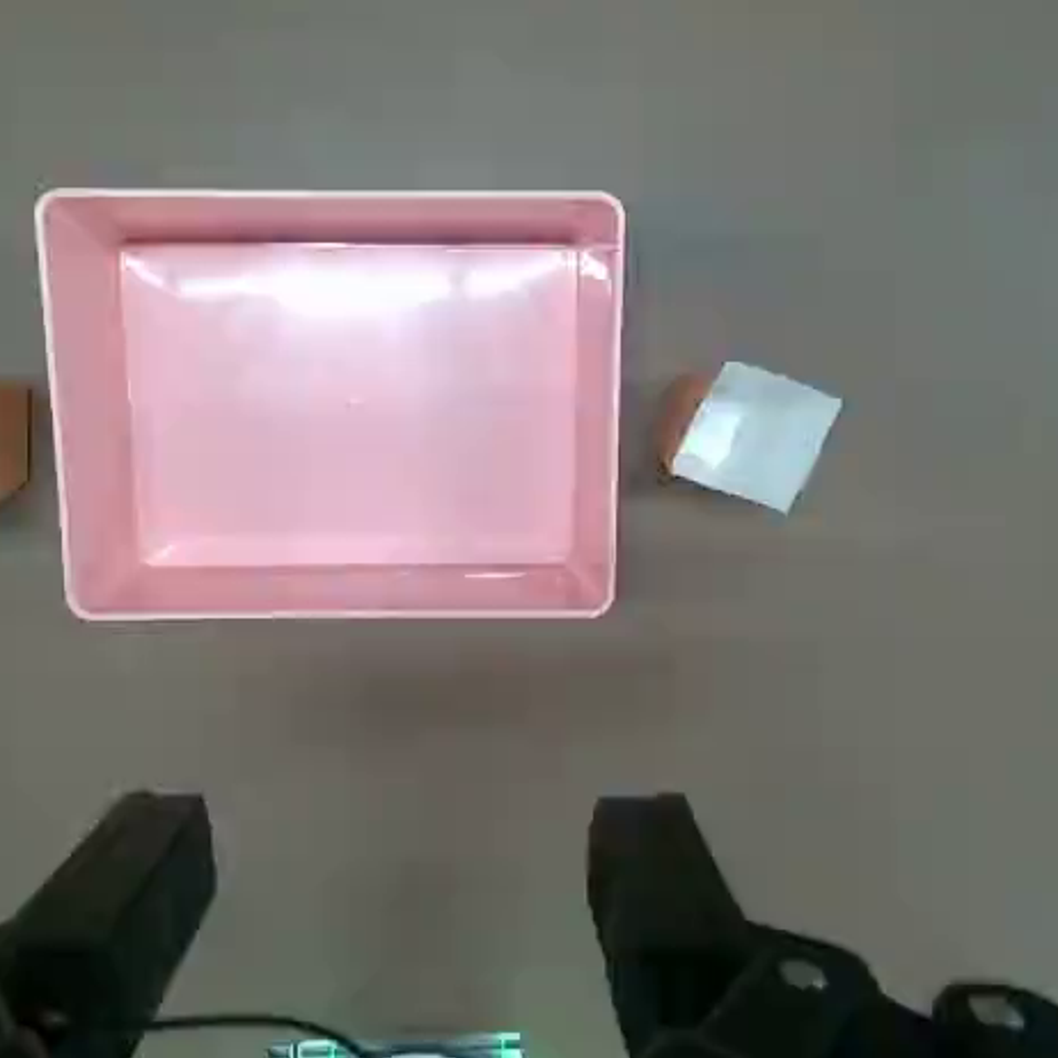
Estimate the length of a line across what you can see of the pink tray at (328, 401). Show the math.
Real span ≈ 24.1 cm
Edges: (330, 193), (330, 617)
Span in the image = 617 - 193 = 424 px
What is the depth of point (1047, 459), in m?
0.62
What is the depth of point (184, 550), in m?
0.61
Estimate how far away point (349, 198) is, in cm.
47.9
